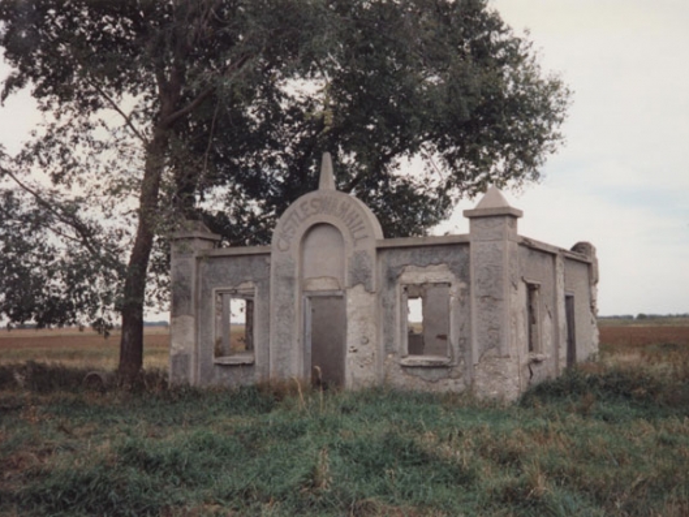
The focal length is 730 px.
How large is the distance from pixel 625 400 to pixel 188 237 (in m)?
10.5

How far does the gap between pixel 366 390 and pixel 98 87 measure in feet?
35.7

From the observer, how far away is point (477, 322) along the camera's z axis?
1425 centimetres

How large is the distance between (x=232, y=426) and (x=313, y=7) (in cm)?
971

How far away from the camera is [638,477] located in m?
8.10

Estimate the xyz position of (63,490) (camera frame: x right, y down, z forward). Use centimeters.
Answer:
(-291, 240, 762)

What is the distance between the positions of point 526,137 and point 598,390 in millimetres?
9356

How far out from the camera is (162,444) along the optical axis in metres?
9.57

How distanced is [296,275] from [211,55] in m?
7.63

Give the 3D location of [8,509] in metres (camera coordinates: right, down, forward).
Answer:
(-3.39, 2.53, 7.43)

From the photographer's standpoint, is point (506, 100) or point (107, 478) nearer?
point (107, 478)

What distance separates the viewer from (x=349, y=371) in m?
15.5

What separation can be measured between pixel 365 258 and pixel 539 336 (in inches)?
165

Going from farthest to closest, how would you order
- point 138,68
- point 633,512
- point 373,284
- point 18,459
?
point 138,68
point 373,284
point 18,459
point 633,512

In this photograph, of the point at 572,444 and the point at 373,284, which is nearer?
the point at 572,444

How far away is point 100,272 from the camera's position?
1699 cm

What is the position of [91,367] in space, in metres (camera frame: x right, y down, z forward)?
(-7.48, 3.24, 21.81)

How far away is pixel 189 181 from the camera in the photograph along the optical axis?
1855 centimetres

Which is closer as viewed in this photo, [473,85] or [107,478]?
[107,478]

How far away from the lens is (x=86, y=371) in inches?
794

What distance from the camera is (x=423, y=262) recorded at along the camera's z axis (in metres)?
15.0

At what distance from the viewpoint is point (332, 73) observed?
59.5ft

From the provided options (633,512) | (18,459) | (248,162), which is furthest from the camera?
(248,162)
